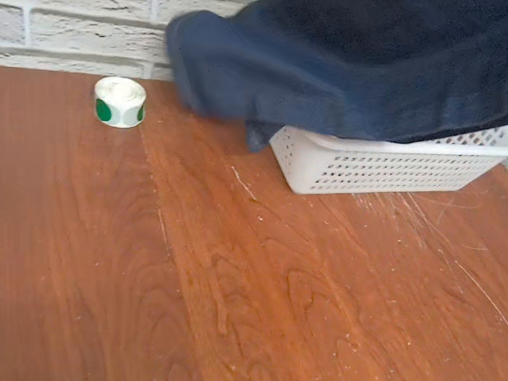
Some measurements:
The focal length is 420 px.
(1) Which half of the frame is the better place to drop a tool that must not touch the tape roll at pixel (119, 95), left or right?
A. left
B. right
Solution: B
(2) With columns numbered from the left edge, is the column shift that would bring the tape roll at pixel (119, 95) to the centre positive or negative?
A. negative
B. positive
Solution: B
